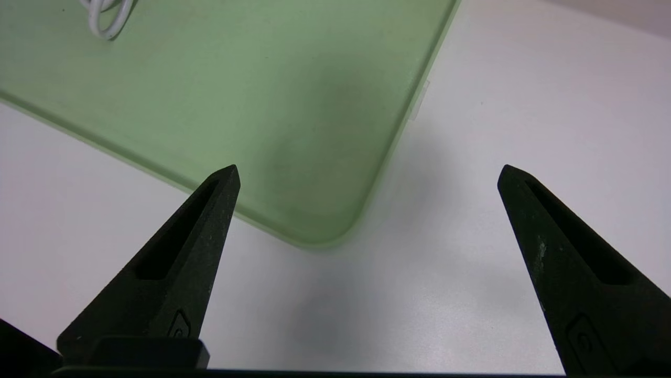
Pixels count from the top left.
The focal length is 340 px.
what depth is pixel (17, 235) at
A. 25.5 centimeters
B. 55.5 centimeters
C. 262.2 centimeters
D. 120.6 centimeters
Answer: A
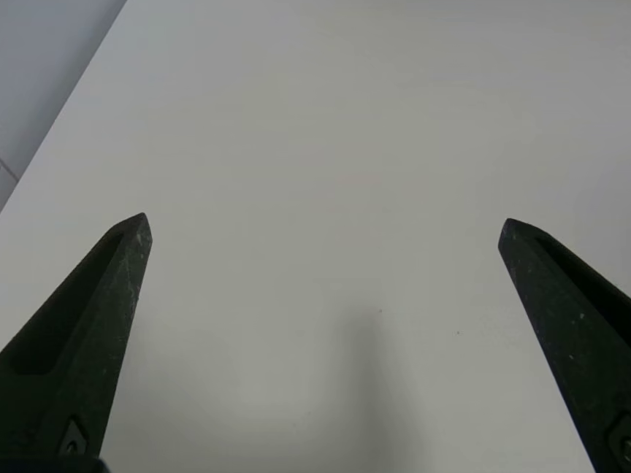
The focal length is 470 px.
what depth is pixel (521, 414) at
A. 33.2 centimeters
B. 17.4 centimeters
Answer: B
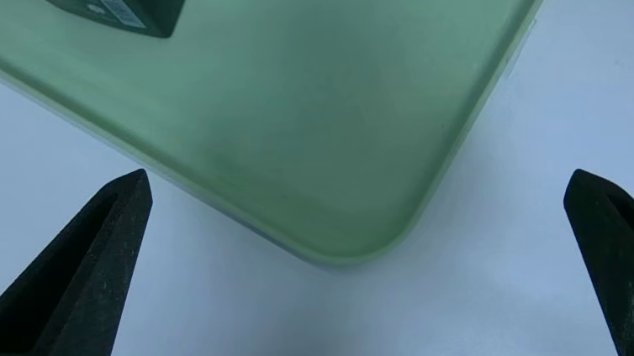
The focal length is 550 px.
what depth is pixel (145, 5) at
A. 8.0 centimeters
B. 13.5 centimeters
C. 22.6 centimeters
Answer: C
